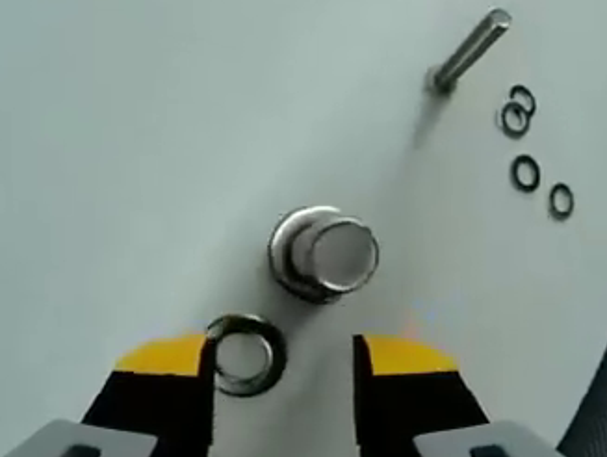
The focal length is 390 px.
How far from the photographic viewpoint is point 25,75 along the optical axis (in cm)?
15.4

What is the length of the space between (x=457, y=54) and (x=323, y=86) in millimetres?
61

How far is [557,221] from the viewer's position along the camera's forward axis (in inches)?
6.83

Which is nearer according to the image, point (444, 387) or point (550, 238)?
point (444, 387)

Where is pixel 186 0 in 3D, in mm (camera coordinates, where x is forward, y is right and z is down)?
(164, -57, -110)

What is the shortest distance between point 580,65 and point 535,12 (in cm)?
4.3

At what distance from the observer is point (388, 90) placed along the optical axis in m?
0.169

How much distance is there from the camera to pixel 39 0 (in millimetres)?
156

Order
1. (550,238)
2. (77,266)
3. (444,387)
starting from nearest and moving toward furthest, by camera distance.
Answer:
(444,387) < (77,266) < (550,238)

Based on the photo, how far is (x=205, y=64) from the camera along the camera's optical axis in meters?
0.163

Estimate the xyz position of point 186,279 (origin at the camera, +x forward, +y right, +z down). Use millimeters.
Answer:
(156, -47, 22)

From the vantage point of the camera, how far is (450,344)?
164mm

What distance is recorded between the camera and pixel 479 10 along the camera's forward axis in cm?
17.8

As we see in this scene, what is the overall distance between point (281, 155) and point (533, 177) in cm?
12.6

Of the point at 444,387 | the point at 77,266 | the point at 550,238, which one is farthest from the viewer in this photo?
the point at 550,238

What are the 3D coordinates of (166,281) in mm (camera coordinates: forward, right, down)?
(155, -56, 23)

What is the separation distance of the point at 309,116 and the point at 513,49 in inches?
4.90

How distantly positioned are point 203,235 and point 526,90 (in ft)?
0.580

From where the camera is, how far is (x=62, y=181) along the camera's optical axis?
153 mm

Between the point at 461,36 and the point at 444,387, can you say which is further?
the point at 461,36

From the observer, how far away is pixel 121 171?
0.156 meters

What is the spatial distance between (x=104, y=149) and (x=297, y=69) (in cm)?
9.5
